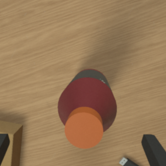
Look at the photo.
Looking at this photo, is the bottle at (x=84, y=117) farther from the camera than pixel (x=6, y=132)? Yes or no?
No.

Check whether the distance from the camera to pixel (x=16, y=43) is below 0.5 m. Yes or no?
Yes.

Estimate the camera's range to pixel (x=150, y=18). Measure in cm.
25.5 cm.

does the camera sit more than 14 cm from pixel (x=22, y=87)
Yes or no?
Yes.

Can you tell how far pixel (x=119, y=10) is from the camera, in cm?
25.6 cm.

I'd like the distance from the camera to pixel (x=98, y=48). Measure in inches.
10.6 in.

